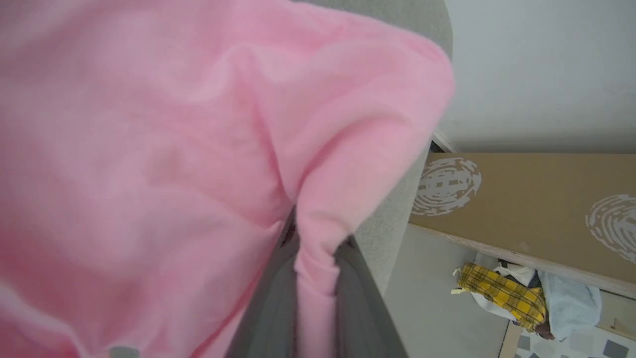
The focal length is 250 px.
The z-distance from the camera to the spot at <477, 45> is 42.3 cm.
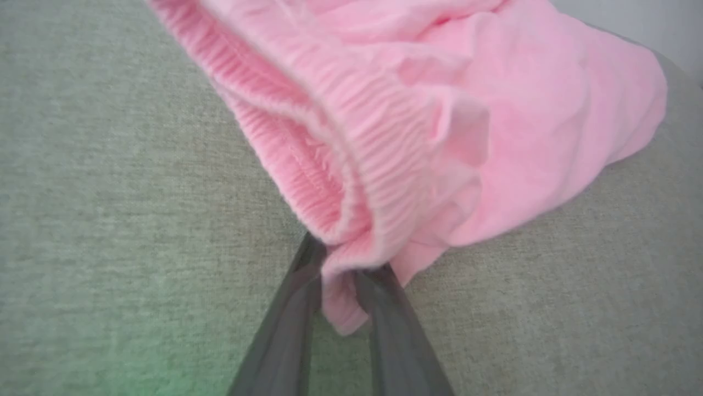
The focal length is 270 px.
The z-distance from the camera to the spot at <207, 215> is 8.7 cm.
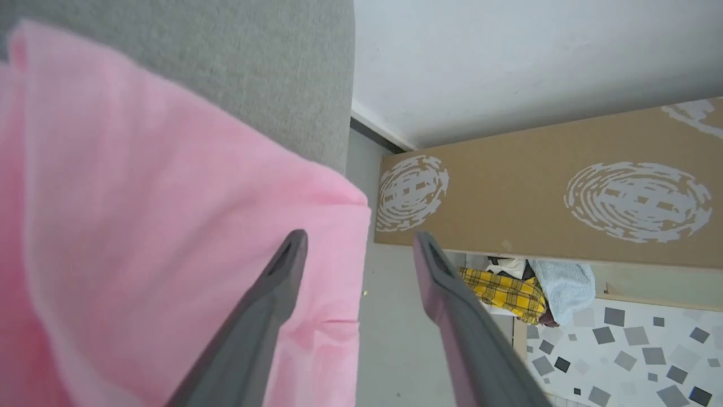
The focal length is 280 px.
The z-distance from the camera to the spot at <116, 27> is 11.9 cm.
